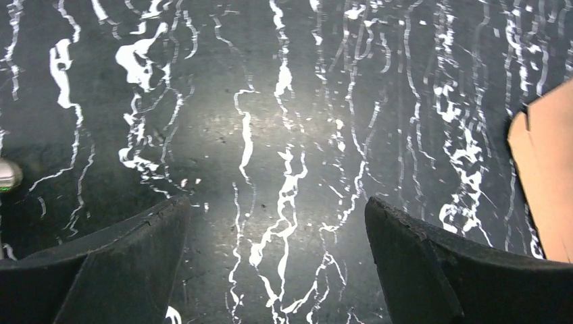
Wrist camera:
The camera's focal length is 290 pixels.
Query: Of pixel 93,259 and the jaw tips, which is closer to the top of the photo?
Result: The jaw tips
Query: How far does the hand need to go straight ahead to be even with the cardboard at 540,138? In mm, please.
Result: Approximately 170 mm
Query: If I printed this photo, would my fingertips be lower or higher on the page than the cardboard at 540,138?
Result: Lower
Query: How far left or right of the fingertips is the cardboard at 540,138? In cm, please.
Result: Right 32.0 cm
